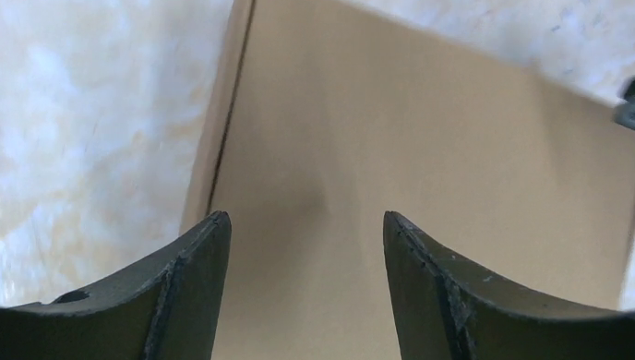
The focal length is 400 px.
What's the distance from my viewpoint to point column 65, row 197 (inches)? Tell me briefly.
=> 7.8 in.
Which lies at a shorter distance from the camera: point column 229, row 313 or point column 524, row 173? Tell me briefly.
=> Point column 229, row 313, I think.
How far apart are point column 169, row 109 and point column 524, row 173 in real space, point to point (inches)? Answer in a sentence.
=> It comes to 7.6 in.
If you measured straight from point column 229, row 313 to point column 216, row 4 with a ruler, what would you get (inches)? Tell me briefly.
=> Close to 6.3 in.
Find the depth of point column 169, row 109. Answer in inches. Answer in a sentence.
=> I'd say 8.3 in.
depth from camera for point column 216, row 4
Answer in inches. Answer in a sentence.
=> The depth is 8.4 in.
